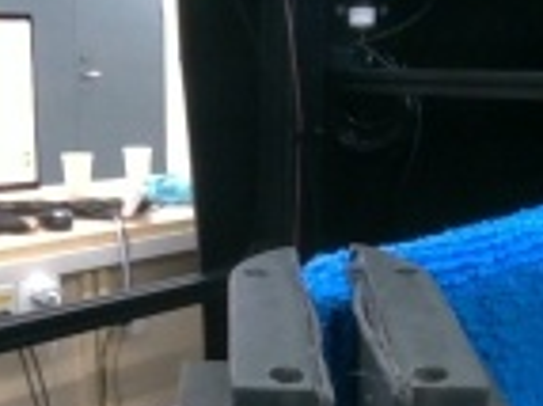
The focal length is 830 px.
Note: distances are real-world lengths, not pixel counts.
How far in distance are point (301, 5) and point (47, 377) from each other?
787 mm

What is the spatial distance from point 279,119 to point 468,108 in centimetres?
29.6

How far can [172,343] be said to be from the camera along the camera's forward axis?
1.65 m

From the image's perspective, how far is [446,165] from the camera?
4.423 feet

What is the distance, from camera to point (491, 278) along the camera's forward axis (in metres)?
0.13

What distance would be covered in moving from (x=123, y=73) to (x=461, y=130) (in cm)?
364.1

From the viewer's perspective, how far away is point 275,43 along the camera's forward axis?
1319mm

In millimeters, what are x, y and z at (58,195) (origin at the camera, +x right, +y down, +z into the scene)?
(-476, -15, 1834)

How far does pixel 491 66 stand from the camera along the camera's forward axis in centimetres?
125.1

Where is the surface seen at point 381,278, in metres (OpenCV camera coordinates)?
(0.013, 0.009, 0.100)

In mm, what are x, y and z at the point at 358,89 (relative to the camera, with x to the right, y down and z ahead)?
(137, -178, 1338)

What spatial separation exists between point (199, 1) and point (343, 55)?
25.2cm

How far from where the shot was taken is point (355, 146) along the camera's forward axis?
1.40 metres

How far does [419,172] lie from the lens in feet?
4.56

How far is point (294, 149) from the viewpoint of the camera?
1.34 m

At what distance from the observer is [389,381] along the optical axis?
7.8 cm
